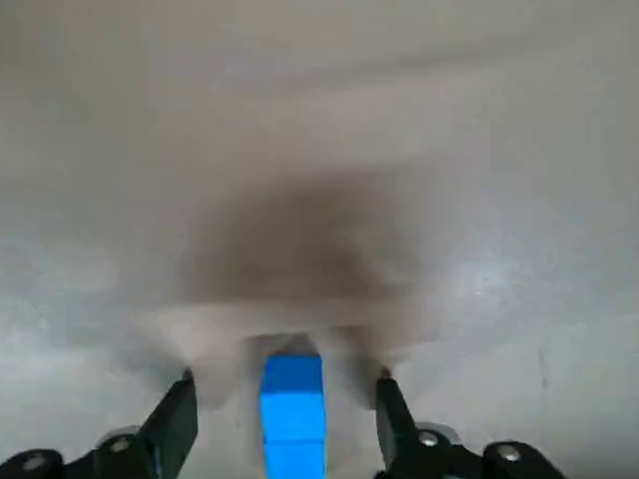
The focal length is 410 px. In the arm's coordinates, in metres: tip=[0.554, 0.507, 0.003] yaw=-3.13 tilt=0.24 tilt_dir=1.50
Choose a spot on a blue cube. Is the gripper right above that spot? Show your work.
Blue cube: pixel (291, 397)
Spot straight below the gripper: (289, 390)
Offset right in the picture ≈ 0.003 m
Offset up in the picture ≈ 0.020 m
Picture right, in the arm's axes = (cos(yaw), sin(yaw)) = (cos(-3.13), sin(-3.13)) = (-1.000, -0.012)
Picture up, in the arm's axes = (-sin(yaw), cos(yaw)) = (0.012, -1.000)
Move = offset right × picture right + offset up × picture up = 0.003 × (-1.000, -0.012) + 0.020 × (0.012, -1.000) = (-0.003, -0.020) m
New position = tip + move = (0.554, 0.507) + (-0.003, -0.020) = (0.551, 0.487) m
Distance to move = √((-0.003)² + (-0.020)²) = 0.02022 m
Lined up (within 0.02 m)? 0.02022 ≥ 0.02, so no
